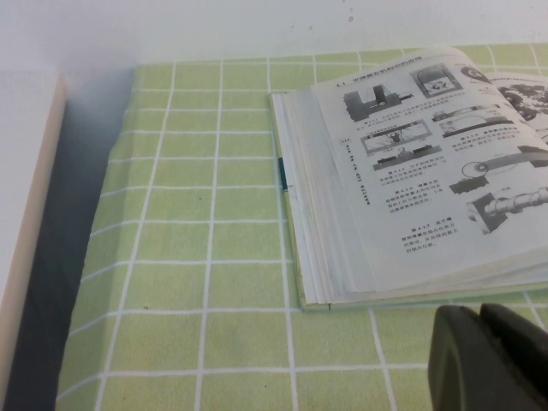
Prompt: Using depth, how far is the spot at [474, 140] from the spot at [468, 128] (cm)?
Response: 1.9 cm

Prompt: Estimate how far from the lens the spot at [186, 247] is. I need it in cm.
Response: 37.3 cm

Prompt: Which lies at the greater depth: the spot at [184, 383] or the spot at [474, 140]?
Response: The spot at [474, 140]

